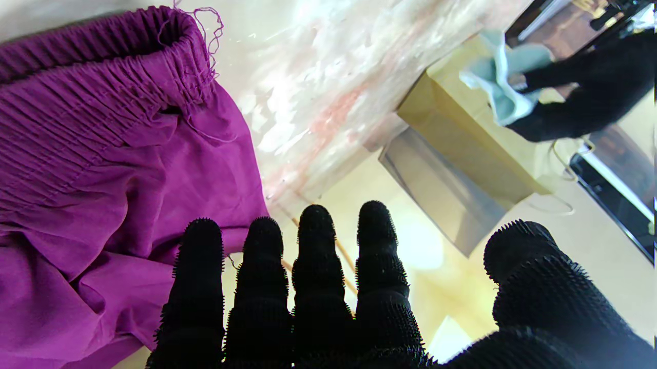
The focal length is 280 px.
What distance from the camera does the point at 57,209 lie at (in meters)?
0.110

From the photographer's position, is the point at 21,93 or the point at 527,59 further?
the point at 527,59

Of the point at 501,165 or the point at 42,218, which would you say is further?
the point at 501,165

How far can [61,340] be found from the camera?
0.146 m

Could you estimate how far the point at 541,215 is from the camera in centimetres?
90.6

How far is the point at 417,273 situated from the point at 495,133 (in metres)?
0.427

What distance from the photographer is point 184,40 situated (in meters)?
0.086

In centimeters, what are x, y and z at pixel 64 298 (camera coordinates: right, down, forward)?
(-13.0, 5.5, 13.8)

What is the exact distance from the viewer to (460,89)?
1.473 ft

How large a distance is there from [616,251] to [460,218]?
0.604 m

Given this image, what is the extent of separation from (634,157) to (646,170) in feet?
0.277

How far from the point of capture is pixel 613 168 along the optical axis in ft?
4.300

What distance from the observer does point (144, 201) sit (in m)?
0.149

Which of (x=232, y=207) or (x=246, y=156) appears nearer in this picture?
(x=246, y=156)

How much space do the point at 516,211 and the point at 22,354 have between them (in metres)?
1.069

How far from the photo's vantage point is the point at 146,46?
3.62 inches

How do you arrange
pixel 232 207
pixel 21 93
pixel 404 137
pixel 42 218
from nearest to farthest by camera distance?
pixel 21 93
pixel 42 218
pixel 232 207
pixel 404 137

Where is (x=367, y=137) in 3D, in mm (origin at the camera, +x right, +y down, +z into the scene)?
(80, -94, 522)

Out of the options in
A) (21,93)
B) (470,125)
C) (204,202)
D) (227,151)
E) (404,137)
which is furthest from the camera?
(404,137)

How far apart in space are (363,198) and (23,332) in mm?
669

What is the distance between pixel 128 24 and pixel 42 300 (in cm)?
13.6

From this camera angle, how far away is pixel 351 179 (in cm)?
75.2

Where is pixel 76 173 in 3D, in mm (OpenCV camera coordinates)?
(-96, -6, 107)
